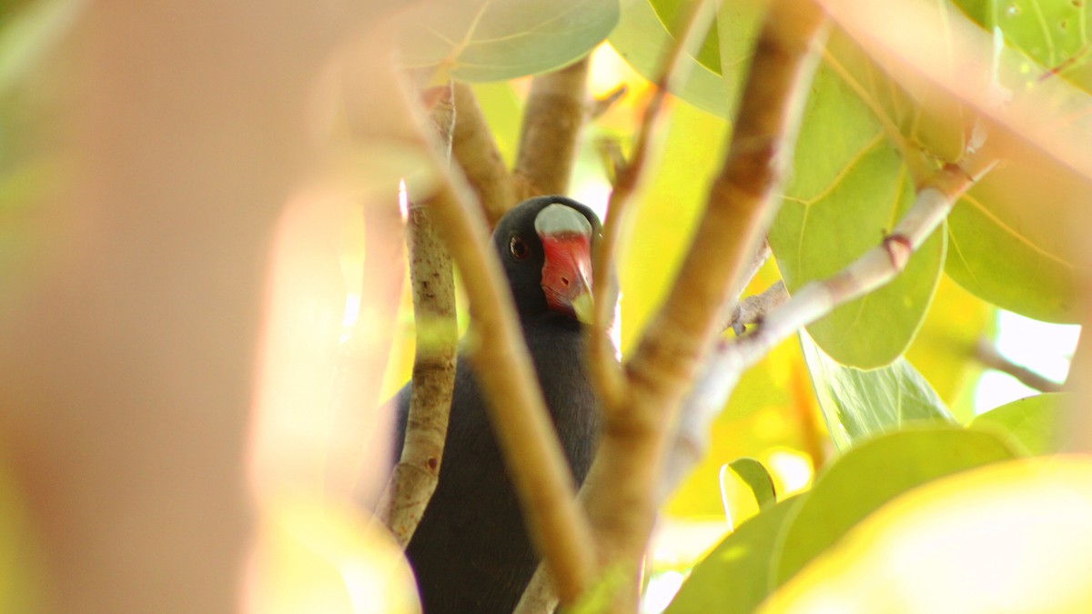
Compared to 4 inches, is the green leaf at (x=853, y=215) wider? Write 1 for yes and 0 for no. 0
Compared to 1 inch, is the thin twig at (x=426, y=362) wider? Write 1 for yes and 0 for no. 0
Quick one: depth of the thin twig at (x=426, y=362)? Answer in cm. It's roughly 60.1 centimetres from the lens.
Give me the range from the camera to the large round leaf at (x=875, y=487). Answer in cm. 46.6 centimetres.
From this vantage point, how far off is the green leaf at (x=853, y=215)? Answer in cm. I'd estimate 60.0 centimetres.
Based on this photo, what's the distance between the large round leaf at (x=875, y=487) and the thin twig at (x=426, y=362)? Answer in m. My estimate is 0.190 metres.
